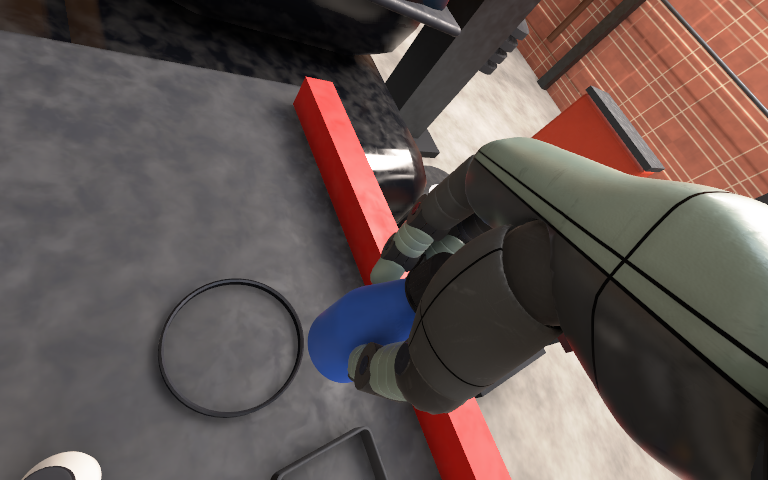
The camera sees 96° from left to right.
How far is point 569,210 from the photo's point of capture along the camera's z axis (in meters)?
0.082

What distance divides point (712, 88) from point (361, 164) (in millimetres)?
4911

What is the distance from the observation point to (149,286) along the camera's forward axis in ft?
1.384

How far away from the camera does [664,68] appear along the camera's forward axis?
3.990 m

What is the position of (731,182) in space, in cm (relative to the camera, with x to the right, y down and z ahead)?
(366.2, -60.6, 368.2)

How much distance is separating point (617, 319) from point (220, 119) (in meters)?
0.662

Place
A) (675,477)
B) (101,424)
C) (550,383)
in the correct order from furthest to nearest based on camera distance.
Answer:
(675,477) > (550,383) > (101,424)

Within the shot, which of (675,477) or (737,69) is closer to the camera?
(675,477)

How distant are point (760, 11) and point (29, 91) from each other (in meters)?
5.459

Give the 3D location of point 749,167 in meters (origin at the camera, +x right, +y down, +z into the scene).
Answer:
(3.735, -0.741, 3.572)

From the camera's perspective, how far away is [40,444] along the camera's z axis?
31.6 centimetres

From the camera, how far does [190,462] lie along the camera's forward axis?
1.200 feet

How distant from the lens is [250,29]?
99.4 centimetres

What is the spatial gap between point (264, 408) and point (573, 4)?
19.566 feet

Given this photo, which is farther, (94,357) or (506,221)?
(94,357)

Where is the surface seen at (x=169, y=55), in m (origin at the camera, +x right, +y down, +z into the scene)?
(-0.488, -0.420, 0.795)

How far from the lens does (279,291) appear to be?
1.667 feet

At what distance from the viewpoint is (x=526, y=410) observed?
71.43 inches

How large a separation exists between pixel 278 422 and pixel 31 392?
0.784 feet

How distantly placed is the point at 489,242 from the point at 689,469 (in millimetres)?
57

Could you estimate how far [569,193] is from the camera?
0.086 m

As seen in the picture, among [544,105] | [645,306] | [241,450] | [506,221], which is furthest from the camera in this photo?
[544,105]

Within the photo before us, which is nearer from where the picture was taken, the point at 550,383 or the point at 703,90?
the point at 550,383
